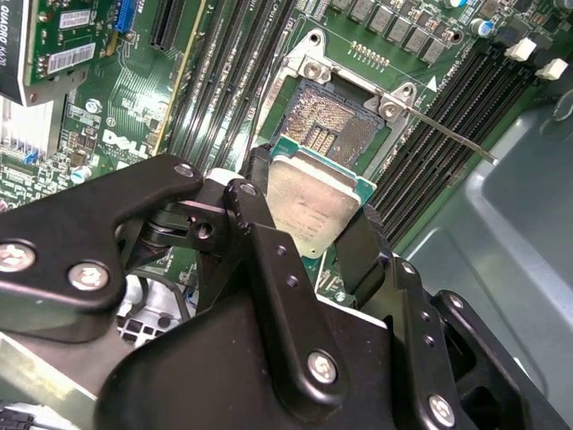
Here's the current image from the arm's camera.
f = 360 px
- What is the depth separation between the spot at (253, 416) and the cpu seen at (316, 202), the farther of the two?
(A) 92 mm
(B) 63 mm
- (A) 92 mm
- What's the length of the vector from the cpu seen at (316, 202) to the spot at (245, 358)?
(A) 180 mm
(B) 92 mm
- (B) 92 mm
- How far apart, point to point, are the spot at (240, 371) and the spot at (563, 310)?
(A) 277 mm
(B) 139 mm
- (B) 139 mm
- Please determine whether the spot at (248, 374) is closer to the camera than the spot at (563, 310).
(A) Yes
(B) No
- (A) Yes
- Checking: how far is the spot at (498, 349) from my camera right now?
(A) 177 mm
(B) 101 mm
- (B) 101 mm
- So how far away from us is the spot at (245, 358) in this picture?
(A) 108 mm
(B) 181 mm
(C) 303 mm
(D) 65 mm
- (D) 65 mm
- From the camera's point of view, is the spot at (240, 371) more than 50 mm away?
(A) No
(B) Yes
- (B) Yes
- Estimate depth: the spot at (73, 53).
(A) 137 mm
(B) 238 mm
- (A) 137 mm
